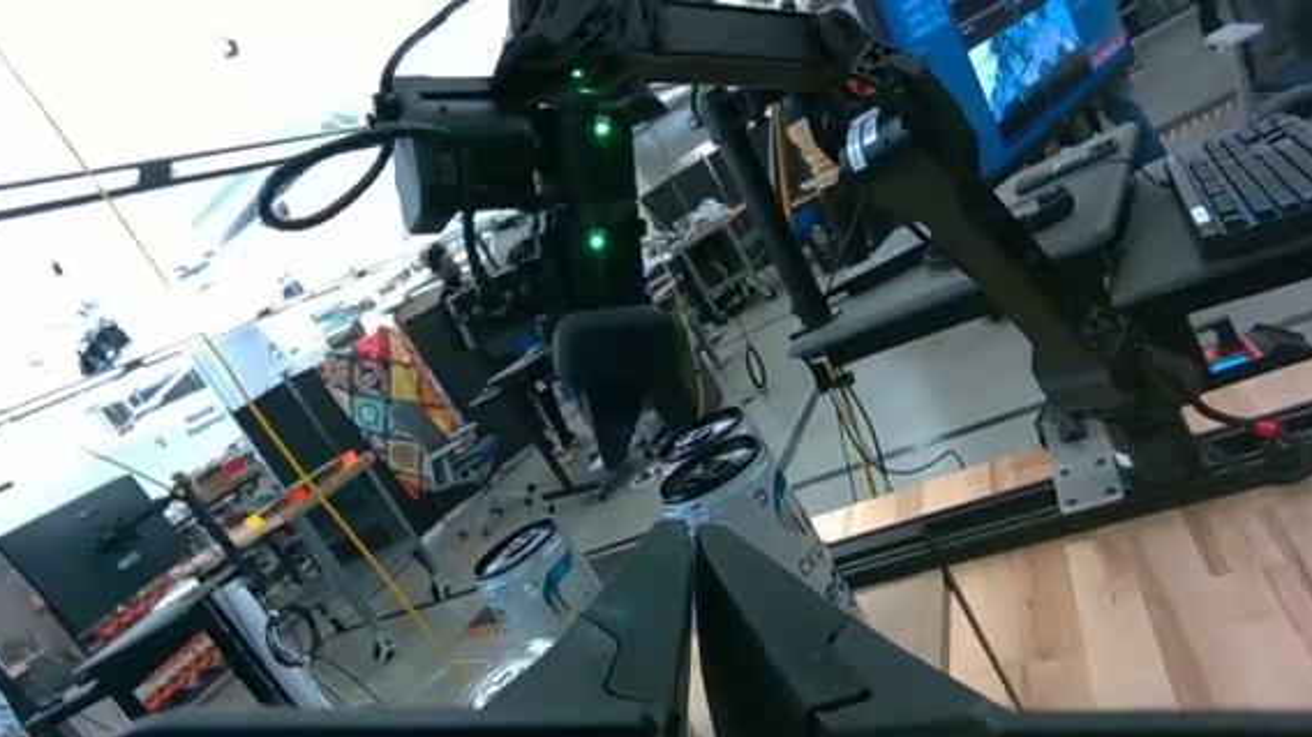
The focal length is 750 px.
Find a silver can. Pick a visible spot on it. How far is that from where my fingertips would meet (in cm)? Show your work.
Where the fingertips would meet: pixel (692, 553), depth ~ 11.0 cm
Silver can: pixel (537, 581), depth ~ 38.3 cm
Ahead = object depth - fingertip depth = 38.3 - 11.0 = 27.3 cm
Right of the fingertips ~ -5.4 cm
Down from the fingertips ~ 6.2 cm
Distance = sqrt(ahead**2 + right**2 + down**2) = sqrt(27.3**2 + (-5.4)**2 + 6.2**2) = 28.5 cm
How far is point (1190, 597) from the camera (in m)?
0.518
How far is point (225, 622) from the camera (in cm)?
305.1
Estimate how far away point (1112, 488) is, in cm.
63.4
